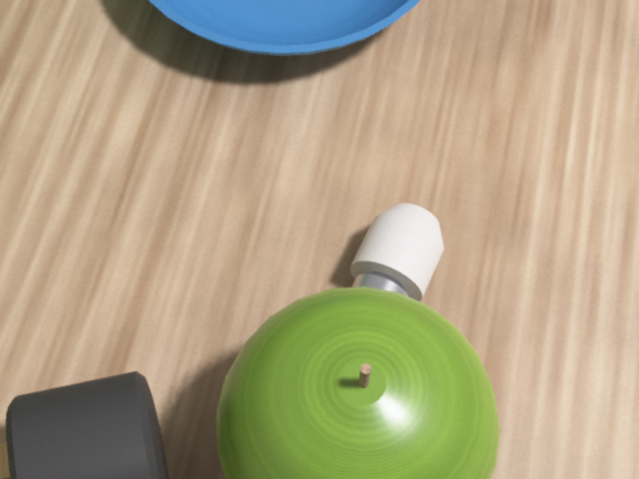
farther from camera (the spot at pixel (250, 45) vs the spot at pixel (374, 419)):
the spot at pixel (250, 45)
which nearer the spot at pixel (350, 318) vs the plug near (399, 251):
the spot at pixel (350, 318)
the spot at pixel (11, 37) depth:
39.2 cm
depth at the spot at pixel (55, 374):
33.4 cm
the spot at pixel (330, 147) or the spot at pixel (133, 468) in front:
the spot at pixel (133, 468)
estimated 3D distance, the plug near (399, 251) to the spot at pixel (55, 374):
11.1 cm
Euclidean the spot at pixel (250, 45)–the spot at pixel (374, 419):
15.1 cm
